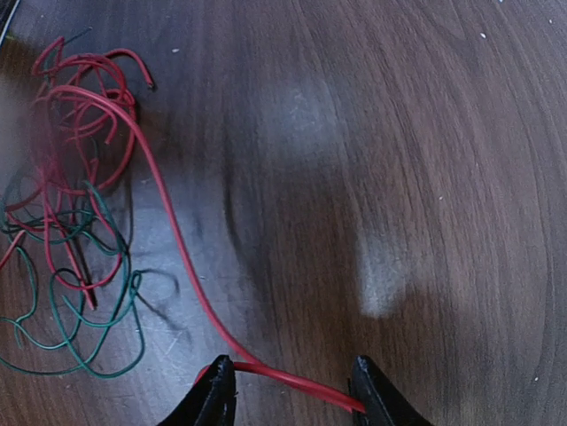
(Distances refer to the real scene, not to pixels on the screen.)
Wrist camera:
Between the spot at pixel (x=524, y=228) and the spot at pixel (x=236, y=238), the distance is 5.9in.
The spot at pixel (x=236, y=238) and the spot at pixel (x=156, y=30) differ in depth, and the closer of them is the spot at pixel (x=236, y=238).
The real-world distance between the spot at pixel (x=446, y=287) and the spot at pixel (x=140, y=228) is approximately 6.4in.
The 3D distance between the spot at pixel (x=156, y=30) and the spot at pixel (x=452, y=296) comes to 9.8in.
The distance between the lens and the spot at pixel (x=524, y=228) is 4.9in.
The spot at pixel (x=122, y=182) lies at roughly 6.2in from the camera.
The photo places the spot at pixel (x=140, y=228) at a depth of 6.0in.
